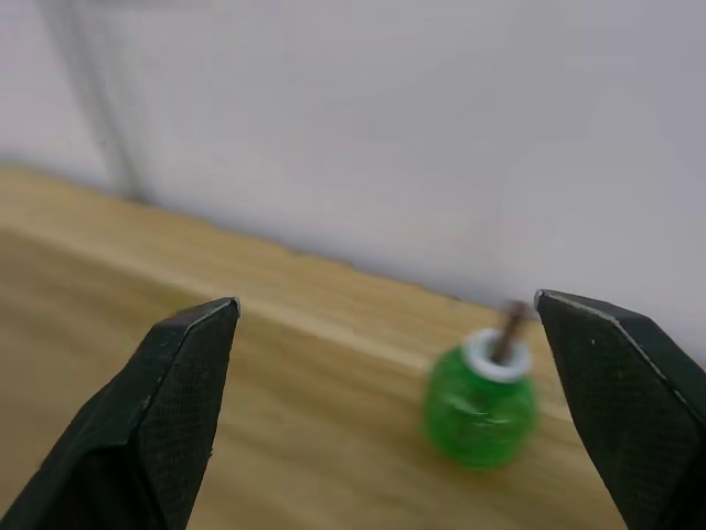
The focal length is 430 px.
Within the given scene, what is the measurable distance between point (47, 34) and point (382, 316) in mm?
241

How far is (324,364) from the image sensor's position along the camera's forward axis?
0.19 metres

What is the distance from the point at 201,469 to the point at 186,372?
1.8 cm

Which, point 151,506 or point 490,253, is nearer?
point 151,506

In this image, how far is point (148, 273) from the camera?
0.23m

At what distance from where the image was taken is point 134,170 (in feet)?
0.91

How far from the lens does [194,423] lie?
2.85 inches

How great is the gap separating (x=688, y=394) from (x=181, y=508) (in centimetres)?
7.7

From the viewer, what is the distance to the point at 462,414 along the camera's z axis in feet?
0.47

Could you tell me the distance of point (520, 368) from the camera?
0.14 metres

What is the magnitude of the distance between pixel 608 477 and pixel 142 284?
0.22 meters

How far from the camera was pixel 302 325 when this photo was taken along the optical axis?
0.21 meters

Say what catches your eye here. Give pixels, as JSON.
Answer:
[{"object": "dark wick", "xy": [509, 335]}]

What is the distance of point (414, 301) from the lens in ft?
0.73

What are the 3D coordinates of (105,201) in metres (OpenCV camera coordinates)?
(-0.162, -0.041, 0.277)

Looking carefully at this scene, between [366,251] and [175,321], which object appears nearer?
[175,321]

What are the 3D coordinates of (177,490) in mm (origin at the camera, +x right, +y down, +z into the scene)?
(-27, 35, 66)

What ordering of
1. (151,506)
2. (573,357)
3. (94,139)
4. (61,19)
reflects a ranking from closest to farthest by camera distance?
(151,506), (573,357), (61,19), (94,139)
